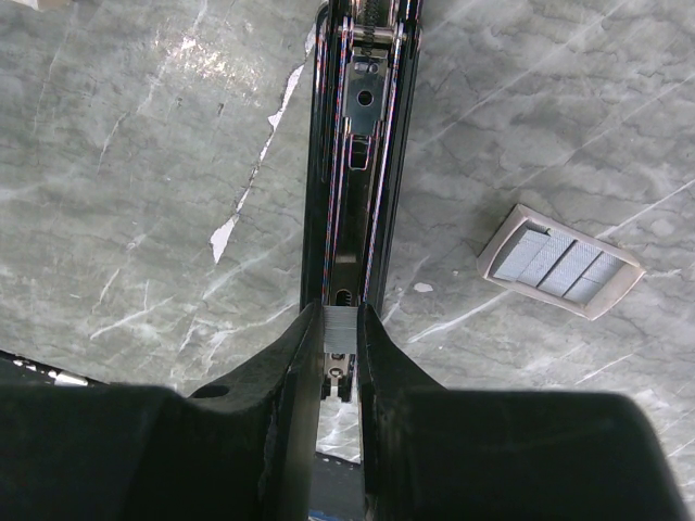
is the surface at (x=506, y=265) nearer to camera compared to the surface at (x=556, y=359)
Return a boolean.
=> true
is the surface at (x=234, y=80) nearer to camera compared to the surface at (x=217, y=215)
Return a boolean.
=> true
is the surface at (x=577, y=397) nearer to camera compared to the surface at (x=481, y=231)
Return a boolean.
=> true
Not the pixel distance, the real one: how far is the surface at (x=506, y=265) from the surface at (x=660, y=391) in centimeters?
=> 13.7
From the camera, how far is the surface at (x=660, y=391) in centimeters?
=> 22.5
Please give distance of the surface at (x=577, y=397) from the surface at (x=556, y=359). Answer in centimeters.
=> 20.1
